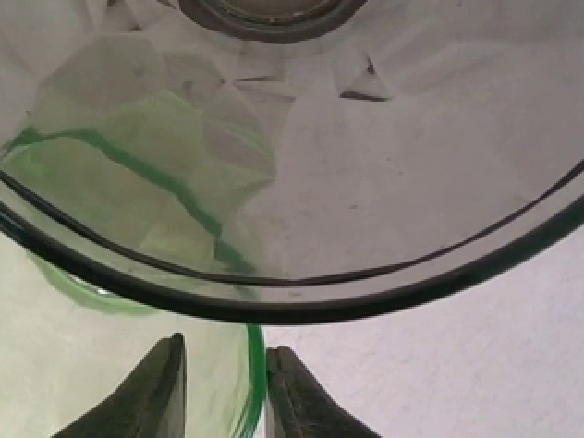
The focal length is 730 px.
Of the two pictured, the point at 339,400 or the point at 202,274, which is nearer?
the point at 202,274

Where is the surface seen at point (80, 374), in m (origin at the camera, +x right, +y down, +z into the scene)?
(-0.054, 0.040, 0.181)

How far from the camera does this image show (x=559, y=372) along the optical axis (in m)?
0.236

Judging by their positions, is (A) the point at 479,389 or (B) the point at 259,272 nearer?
(B) the point at 259,272

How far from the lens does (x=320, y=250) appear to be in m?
0.082

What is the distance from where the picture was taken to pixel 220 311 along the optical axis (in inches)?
2.85

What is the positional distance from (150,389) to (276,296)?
4.6 centimetres

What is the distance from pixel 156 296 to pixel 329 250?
0.021m

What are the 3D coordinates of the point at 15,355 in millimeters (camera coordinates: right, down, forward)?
(-68, 34, 173)

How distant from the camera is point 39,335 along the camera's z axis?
0.181m

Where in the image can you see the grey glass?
(267, 139)

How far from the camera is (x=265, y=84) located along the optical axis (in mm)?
189

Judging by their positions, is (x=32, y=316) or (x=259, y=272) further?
(x=32, y=316)

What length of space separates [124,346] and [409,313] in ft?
0.291

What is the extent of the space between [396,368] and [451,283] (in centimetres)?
16.9

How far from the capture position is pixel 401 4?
0.598 ft

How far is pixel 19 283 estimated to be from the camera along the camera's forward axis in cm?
18.1

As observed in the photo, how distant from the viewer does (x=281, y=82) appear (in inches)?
7.49
